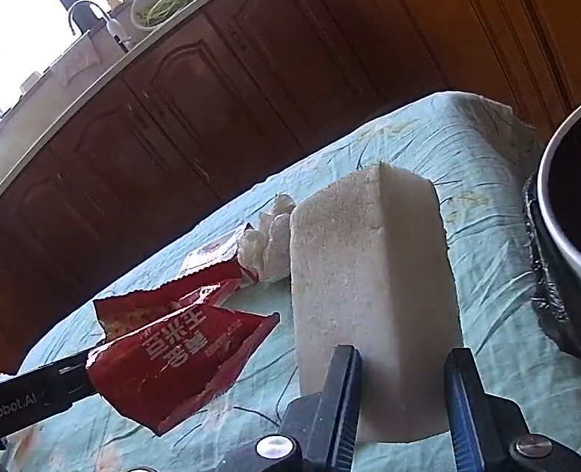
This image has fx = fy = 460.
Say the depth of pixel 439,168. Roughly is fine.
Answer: Depth: 32 centimeters.
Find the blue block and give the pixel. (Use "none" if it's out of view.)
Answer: none
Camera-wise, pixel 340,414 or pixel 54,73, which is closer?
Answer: That would be pixel 340,414.
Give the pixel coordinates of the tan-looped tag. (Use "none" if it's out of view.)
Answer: none
